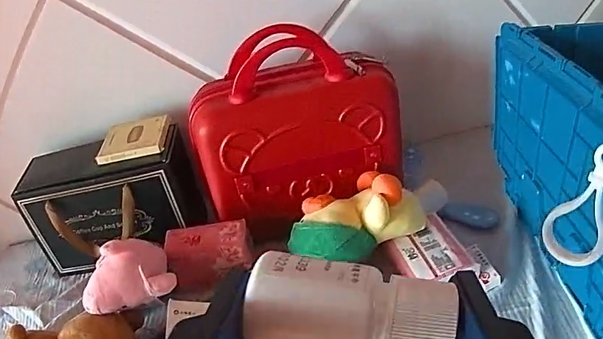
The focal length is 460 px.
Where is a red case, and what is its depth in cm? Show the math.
Pixel: (297, 144)
Opposite edges: (198, 164), (391, 74)
Span in pixels = √((391 − 198)² + (164 − 74)²) = 213 px
True span ≈ 28.5 cm
Distance from the camera = focal length × true span / span in pixels = 460 × 28.5 / 213 = 61.5 cm
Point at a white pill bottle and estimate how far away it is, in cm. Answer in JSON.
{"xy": [348, 317], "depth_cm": 9.9}
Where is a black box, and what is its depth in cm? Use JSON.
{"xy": [105, 196], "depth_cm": 56.9}
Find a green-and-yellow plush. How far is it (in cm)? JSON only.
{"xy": [356, 218], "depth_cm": 55.4}
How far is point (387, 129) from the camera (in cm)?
62.3
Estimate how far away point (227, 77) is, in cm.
60.7
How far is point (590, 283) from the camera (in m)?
0.409
